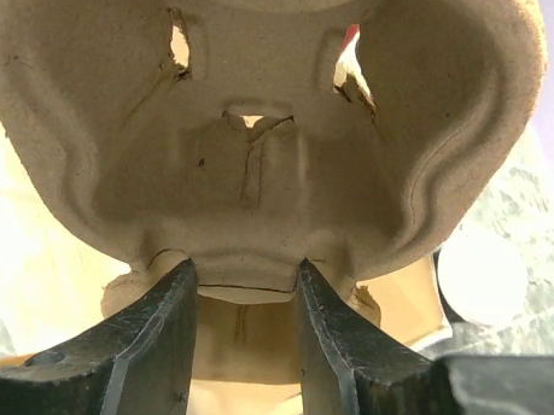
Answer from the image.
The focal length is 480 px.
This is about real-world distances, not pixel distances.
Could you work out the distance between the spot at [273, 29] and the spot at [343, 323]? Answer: Roughly 7.2 cm in a straight line.
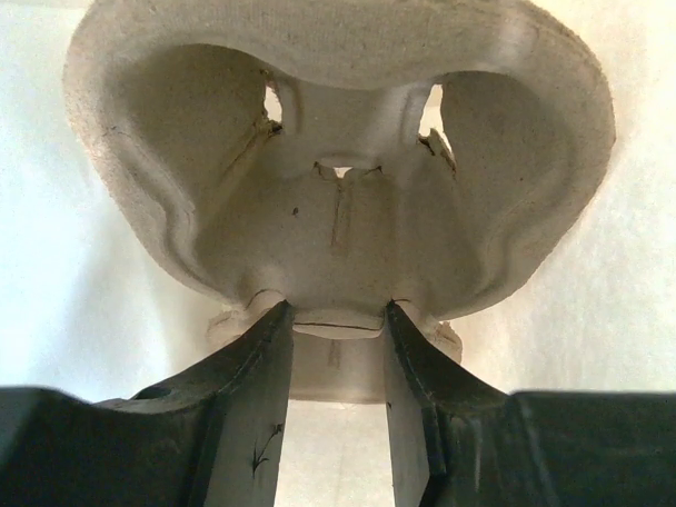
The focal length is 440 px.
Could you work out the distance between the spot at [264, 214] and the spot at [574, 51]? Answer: Roughly 9.5 cm in a straight line.
